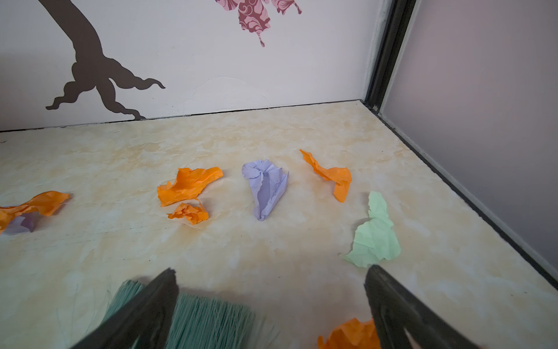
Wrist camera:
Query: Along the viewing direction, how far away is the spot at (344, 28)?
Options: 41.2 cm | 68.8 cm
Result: 41.2 cm
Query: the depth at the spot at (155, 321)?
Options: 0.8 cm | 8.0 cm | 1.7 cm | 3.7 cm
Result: 8.0 cm
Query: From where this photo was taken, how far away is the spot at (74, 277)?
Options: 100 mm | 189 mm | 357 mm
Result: 189 mm
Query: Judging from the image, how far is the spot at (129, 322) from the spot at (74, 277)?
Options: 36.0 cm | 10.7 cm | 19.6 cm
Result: 19.6 cm
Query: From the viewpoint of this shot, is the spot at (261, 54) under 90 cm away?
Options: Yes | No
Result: Yes
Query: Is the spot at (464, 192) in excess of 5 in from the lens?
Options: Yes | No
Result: Yes
